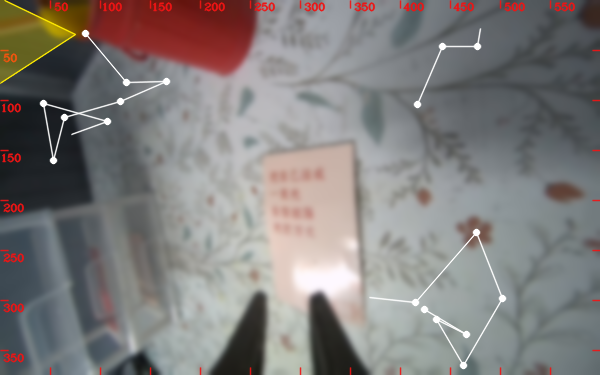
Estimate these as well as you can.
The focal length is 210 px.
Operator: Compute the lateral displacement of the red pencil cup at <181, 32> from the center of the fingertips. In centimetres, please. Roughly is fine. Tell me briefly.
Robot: 8cm to the left or so.
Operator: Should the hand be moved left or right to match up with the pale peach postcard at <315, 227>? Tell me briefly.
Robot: Hmm, right.
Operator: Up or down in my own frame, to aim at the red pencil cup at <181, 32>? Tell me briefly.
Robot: Looks like up.
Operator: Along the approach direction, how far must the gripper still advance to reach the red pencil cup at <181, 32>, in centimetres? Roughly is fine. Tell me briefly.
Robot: Roughly 13cm.
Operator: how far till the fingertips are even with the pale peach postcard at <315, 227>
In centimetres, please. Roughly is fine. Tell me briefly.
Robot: About 8cm along the axis.
